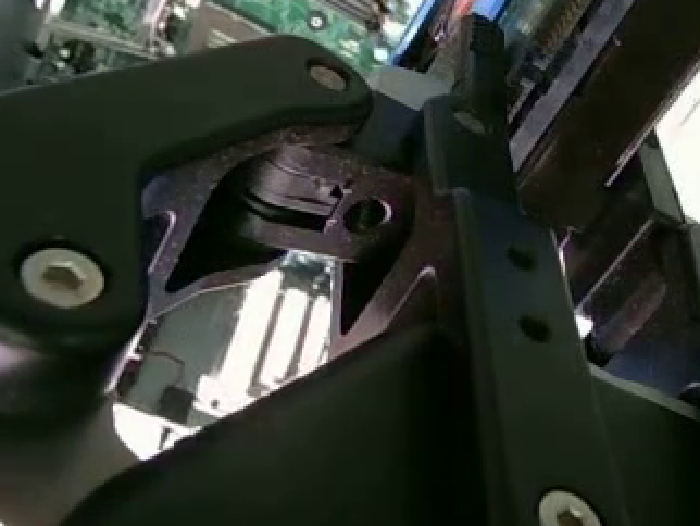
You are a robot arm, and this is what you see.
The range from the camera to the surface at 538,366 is 0.08 metres.
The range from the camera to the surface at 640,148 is 0.13 metres.
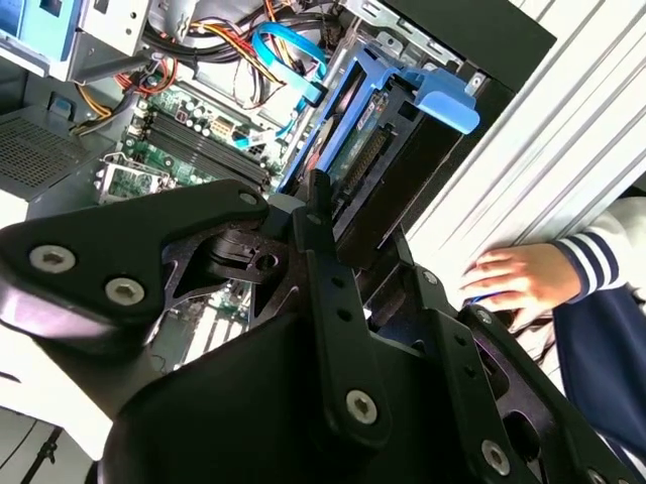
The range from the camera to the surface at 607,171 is 0.45 metres.
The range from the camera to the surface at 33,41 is 0.24 metres.
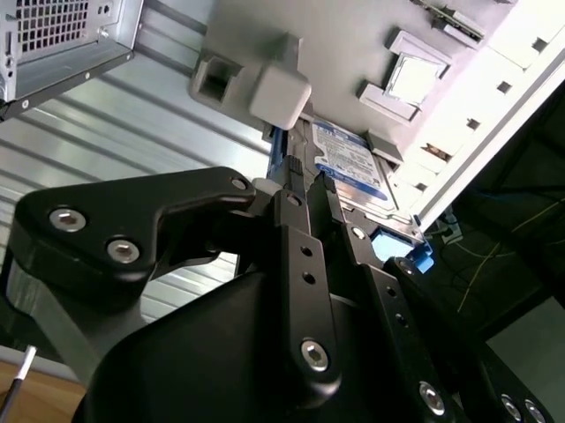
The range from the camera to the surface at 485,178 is 1.22 metres.
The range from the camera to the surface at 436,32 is 0.29 metres.
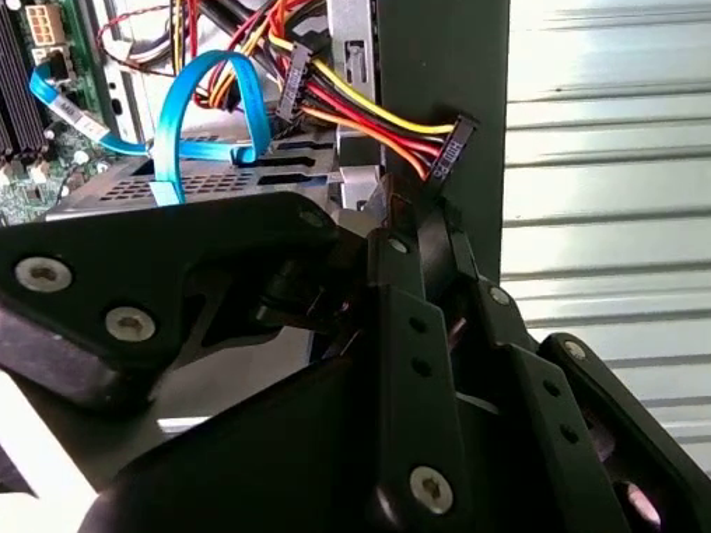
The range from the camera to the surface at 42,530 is 0.50 metres.
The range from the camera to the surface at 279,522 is 0.06 metres.
